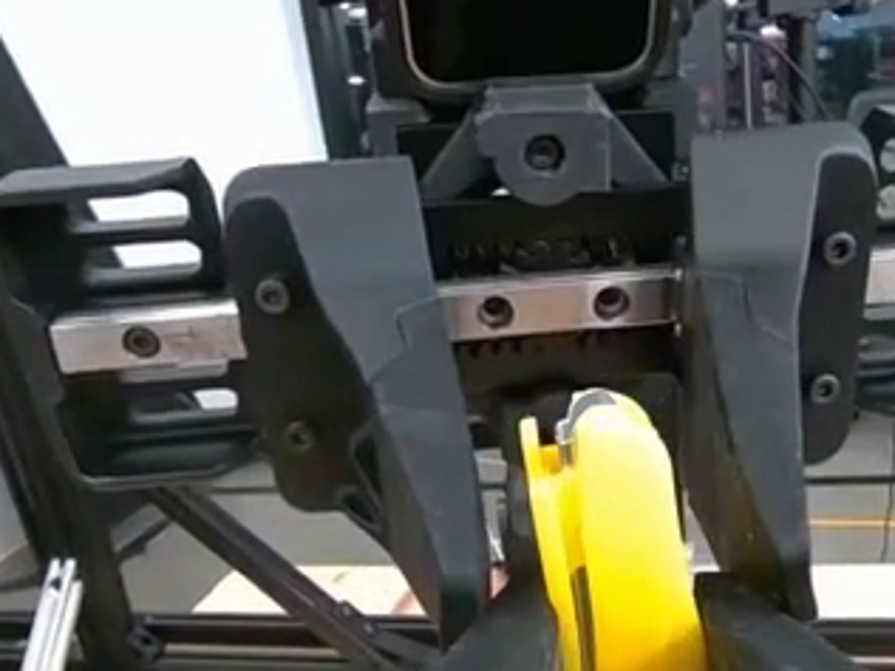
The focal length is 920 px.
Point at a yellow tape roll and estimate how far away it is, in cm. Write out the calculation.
Position in the image: (601, 488)
Edge pixels: (548, 593), (688, 574)
Apparent size = √((688 - 548)² + (593 - 574)²) = 141 px
Real size ≈ 1.5 cm
Depth = focal length · real size / apparent size = 920 · 1.5 / 141 = 9.8 cm
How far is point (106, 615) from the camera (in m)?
0.69
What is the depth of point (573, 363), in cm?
17.3
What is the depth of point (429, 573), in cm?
11.5
